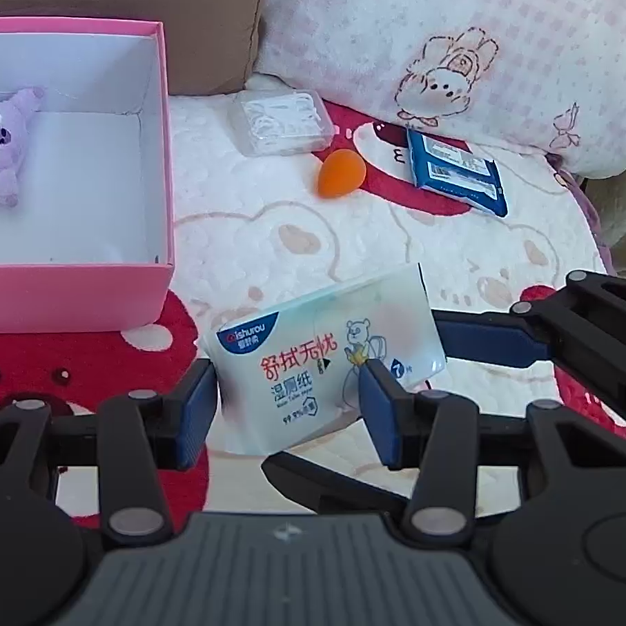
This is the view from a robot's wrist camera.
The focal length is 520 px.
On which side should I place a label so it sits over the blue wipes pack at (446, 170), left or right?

Right

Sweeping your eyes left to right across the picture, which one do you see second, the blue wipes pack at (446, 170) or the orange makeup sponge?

The blue wipes pack

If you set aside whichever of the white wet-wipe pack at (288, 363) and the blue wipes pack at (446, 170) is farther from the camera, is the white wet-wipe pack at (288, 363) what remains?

Yes

